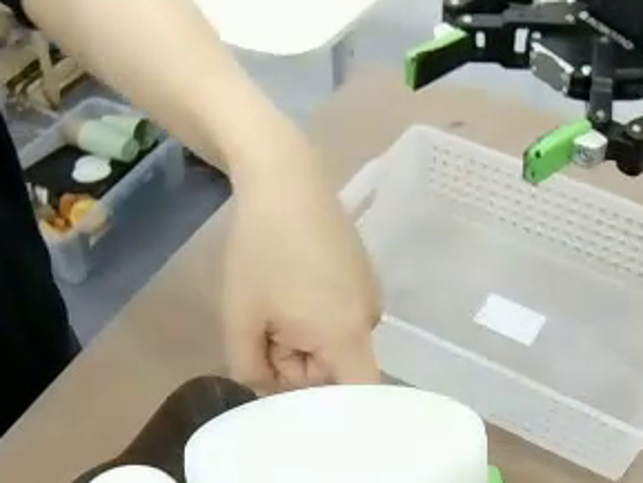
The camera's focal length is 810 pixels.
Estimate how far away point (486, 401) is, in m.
0.540
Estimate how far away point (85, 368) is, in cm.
60.4
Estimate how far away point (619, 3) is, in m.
0.375
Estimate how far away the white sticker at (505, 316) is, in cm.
65.3
